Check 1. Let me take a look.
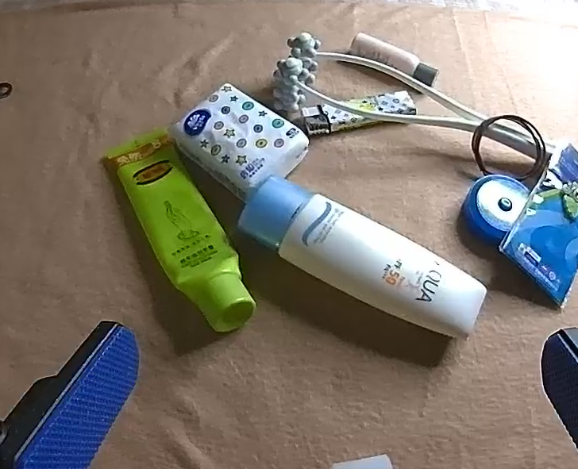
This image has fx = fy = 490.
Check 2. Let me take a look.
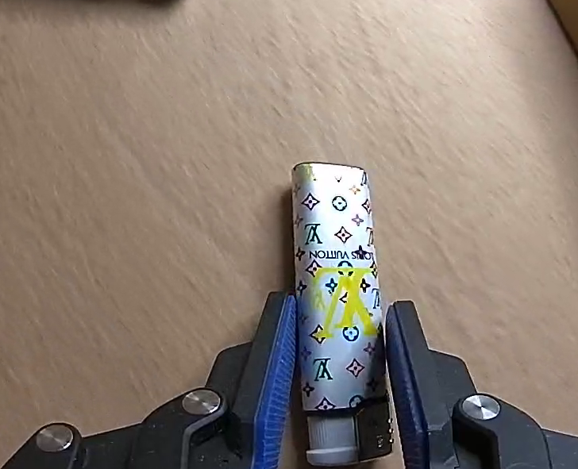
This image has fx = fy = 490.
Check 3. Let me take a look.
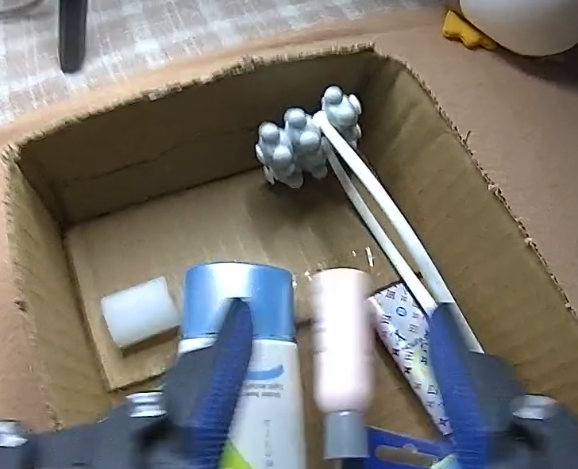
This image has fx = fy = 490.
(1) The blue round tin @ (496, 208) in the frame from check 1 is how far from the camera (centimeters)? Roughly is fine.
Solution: 29 cm.
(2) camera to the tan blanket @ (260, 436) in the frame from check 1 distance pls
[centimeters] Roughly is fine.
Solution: 24 cm.
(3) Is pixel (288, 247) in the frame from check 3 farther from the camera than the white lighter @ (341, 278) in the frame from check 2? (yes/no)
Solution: Yes.
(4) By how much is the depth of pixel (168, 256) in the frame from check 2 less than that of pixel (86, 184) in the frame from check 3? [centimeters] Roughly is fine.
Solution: 7 cm.
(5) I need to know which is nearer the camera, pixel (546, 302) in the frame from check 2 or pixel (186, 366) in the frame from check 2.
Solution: Pixel (186, 366) in the frame from check 2.
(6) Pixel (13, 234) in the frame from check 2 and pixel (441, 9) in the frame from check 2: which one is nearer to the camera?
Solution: Pixel (13, 234) in the frame from check 2.
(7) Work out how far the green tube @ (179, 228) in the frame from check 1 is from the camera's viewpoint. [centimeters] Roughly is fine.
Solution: 29 cm.
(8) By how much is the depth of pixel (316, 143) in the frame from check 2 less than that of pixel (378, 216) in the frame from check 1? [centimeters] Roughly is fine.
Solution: 16 cm.
